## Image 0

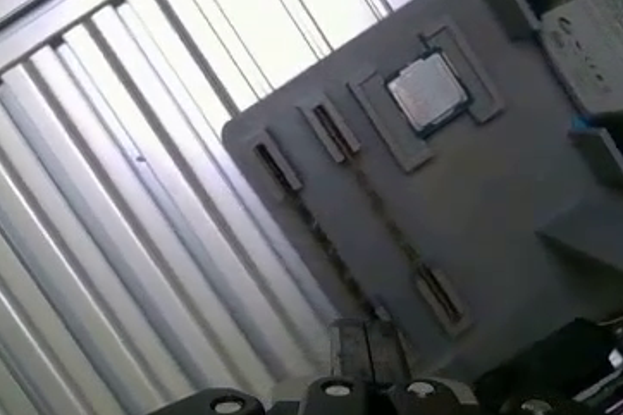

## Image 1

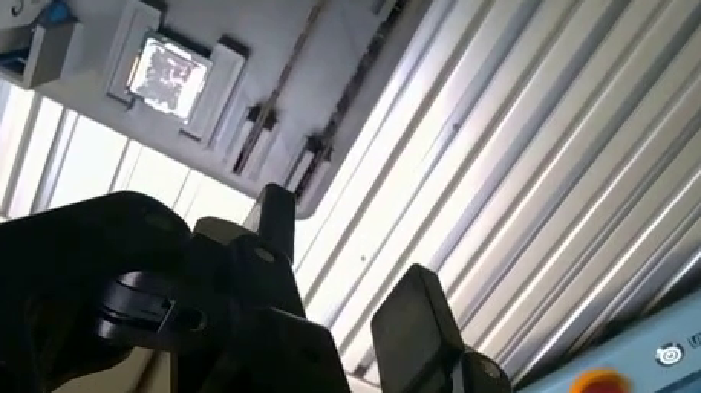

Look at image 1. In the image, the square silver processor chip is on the left.
